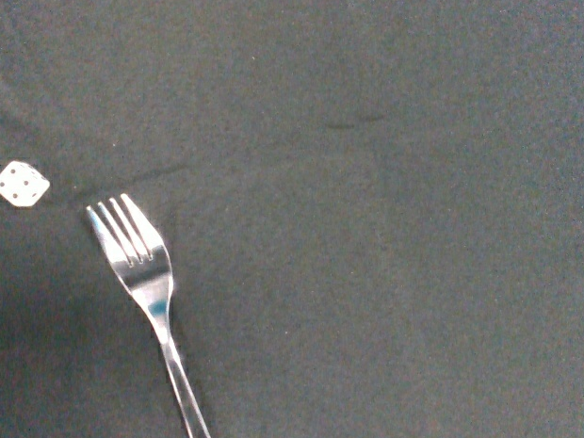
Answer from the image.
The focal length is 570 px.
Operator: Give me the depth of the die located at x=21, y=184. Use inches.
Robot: 11.6 in
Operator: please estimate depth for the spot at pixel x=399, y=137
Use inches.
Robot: 11.3 in
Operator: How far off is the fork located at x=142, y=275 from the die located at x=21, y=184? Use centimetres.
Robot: 7.7 cm
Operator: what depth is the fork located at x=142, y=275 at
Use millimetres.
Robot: 291 mm
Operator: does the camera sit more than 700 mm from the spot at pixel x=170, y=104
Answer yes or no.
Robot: no
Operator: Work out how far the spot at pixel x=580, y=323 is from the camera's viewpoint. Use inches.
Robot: 11.1 in
